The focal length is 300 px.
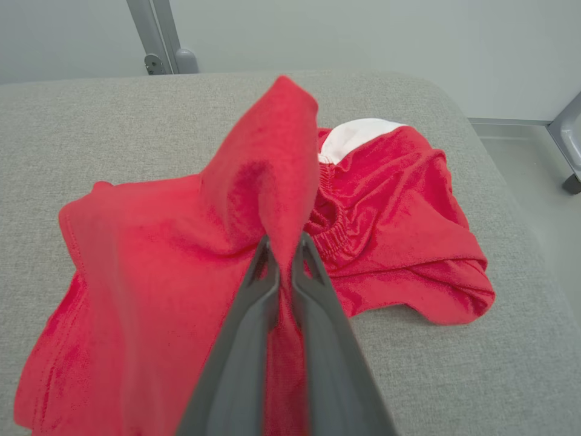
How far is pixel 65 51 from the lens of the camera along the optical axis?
55.6cm

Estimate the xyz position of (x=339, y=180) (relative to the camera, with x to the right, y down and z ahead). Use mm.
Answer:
(38, -30, 238)

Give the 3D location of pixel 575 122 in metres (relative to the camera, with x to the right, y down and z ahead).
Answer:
(0.770, -0.257, 0.812)

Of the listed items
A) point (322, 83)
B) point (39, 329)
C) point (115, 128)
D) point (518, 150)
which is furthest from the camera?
point (518, 150)

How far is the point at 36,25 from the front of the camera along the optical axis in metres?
0.508

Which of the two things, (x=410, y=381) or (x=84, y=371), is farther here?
(x=410, y=381)

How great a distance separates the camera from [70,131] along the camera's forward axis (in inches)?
11.24

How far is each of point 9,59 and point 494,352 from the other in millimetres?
894

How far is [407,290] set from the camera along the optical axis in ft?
0.669

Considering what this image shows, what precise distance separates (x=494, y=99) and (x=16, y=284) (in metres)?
0.953

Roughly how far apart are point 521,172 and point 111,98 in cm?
91.1

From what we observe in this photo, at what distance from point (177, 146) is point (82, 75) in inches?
20.27

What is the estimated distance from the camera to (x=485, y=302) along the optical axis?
21.3cm

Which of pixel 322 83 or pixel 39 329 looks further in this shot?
pixel 322 83

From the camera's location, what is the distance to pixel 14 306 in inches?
7.75

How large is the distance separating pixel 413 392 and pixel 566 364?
11.8cm

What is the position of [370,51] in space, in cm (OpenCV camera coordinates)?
(16.7, -34.7, 62.4)

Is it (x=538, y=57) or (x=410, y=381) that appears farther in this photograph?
(x=538, y=57)

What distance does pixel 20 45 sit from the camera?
1.749 feet

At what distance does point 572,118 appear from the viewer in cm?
77.5

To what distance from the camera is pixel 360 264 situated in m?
0.201

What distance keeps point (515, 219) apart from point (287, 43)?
52.1 centimetres

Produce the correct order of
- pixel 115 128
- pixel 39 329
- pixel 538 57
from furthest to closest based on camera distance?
pixel 538 57
pixel 115 128
pixel 39 329
